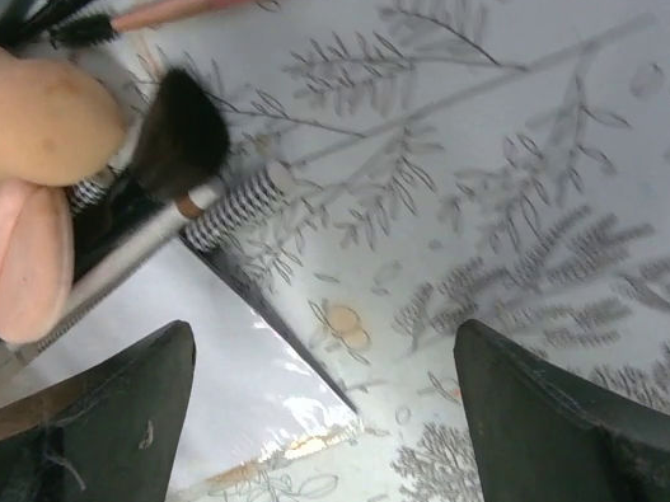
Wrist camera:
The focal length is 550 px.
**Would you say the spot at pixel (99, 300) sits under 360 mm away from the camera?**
yes

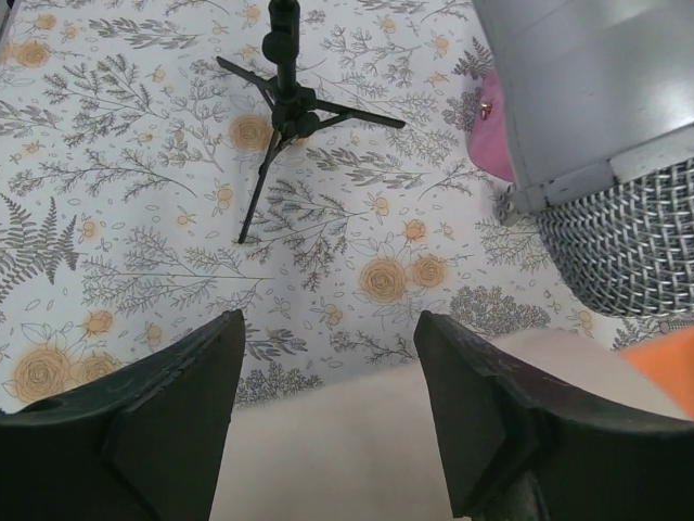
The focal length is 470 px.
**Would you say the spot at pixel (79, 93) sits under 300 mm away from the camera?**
no

